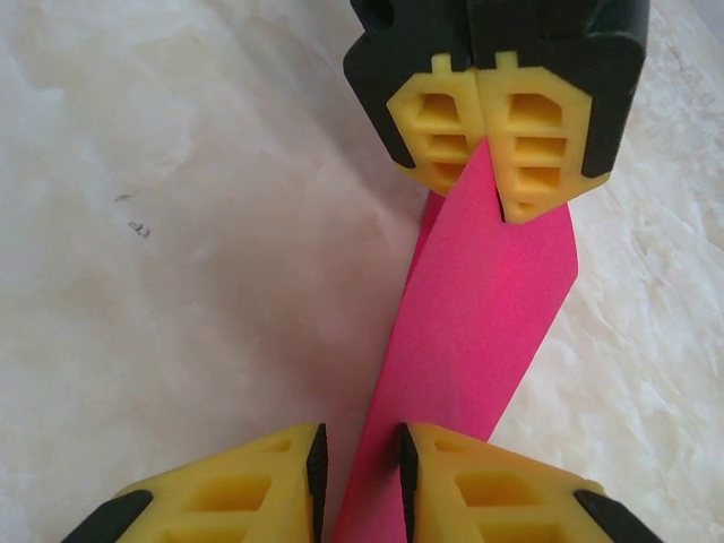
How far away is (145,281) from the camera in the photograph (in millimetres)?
116

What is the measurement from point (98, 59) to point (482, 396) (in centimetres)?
15.3

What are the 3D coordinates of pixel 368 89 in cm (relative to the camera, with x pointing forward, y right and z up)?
(9.0, 0.1, 3.8)

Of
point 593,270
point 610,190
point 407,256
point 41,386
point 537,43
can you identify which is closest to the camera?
point 537,43

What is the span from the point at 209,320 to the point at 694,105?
1.270 ft

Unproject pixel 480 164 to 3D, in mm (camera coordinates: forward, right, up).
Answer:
(96, 26, 24)

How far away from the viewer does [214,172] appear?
0.136 meters

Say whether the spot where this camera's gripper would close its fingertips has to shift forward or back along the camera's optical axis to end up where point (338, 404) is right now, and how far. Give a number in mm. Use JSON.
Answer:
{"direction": "forward", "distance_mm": 36}

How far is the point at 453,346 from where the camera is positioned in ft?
0.367

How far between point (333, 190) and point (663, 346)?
17.7 centimetres

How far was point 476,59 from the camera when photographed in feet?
0.246

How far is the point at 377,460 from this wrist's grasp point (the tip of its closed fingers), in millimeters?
4

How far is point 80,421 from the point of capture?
0.328 feet

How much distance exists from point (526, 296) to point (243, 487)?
0.364ft

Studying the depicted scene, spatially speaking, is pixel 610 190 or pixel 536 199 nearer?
pixel 536 199

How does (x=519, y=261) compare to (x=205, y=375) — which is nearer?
(x=205, y=375)

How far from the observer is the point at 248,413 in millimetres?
117

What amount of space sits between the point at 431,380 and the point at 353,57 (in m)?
0.073

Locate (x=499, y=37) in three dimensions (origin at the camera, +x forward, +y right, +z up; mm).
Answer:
(69, 22, 38)

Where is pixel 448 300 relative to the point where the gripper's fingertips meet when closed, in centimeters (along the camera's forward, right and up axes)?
(1.1, 2.0, 3.0)

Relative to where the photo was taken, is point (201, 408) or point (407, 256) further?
point (407, 256)

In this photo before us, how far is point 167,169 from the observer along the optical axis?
12.9 cm

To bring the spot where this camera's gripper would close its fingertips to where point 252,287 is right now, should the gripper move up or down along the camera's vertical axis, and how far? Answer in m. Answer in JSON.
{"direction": "up", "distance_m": 0.032}

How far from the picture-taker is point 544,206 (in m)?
0.111

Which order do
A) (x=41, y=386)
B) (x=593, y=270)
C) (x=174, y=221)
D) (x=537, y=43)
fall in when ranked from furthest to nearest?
1. (x=593, y=270)
2. (x=174, y=221)
3. (x=41, y=386)
4. (x=537, y=43)

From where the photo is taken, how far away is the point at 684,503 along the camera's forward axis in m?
0.182

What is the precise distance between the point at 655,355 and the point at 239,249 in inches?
7.65
